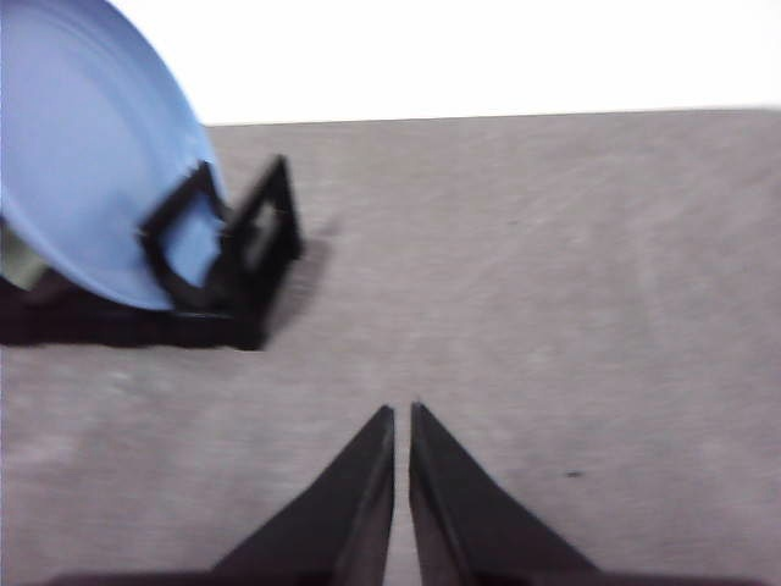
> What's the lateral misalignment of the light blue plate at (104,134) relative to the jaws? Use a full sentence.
The lateral move that lines the hand up with the light blue plate at (104,134) is 18.4 cm to the left.
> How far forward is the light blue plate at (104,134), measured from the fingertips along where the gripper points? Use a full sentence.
The forward distance from the fingertips along the gripper's axis to the light blue plate at (104,134) is 25.2 cm.
